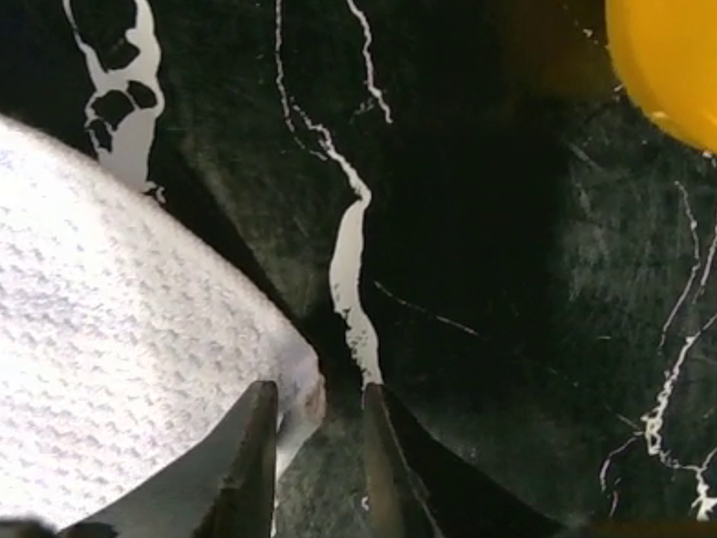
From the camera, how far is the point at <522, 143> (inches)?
5.3

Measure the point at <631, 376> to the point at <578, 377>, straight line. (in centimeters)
1.0

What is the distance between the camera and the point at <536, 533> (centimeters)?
7.3

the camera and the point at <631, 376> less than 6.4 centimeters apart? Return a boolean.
false

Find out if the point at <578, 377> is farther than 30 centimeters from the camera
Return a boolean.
false

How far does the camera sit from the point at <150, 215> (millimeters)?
138

